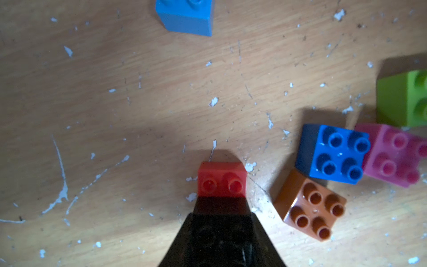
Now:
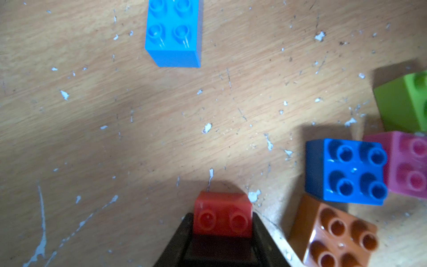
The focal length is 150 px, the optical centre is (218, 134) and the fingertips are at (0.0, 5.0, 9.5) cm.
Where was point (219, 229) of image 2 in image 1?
[219, 192]
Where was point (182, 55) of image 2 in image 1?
[193, 22]
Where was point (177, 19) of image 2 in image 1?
out of view
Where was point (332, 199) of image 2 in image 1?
[316, 176]
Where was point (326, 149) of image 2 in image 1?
[320, 134]
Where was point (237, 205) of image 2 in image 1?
[235, 173]
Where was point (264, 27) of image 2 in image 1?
out of view
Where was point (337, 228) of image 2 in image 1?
[315, 198]
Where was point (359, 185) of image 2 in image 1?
[340, 167]
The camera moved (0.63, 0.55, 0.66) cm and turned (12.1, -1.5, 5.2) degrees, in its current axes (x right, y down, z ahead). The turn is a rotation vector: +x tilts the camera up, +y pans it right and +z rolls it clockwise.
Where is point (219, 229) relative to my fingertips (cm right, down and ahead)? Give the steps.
Same point in image 1: (219, 192)
Lens distortion: small, but non-square pixels can throw off triangulation
Estimated depth ≈ 8.1 cm
Right of the camera ≈ 0.1 cm
Down from the camera ≈ 4.8 cm
From the fingertips = (right, down, depth) - fingertips = (0.1, 4.8, 8.1) - (0.0, 5.0, 9.5) = (0.1, -0.2, -1.4) cm
Would closing now pinch that exact spot? yes
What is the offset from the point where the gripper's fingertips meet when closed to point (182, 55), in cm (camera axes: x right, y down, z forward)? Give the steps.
Same point in image 1: (193, 22)
Lens distortion: small
Corrected for the turn = (193, 22) rotated by (-12.1, 1.5, -5.2) degrees = (192, 68)
Shift in y = 68 - 55 = 13 px
Pixels from centre = 68 - 134 = -66 px
Depth = (focal length * move down - pixels from centre * move ahead) / shift = (150 * 0.55 - (-66) * 0.66) / 13 = (82.5 - (-43.56)) / 13 = 126.06 / 13 = 9.7 cm
Right of the camera ≈ -2.3 cm
Down from the camera ≈ -4.8 cm
From the fingertips = (right, down, depth) - fingertips = (-2.3, -4.8, 9.7) - (0.0, 5.0, 9.5) = (-2.3, -9.8, 0.2) cm
Would closing now pinch that exact spot? no
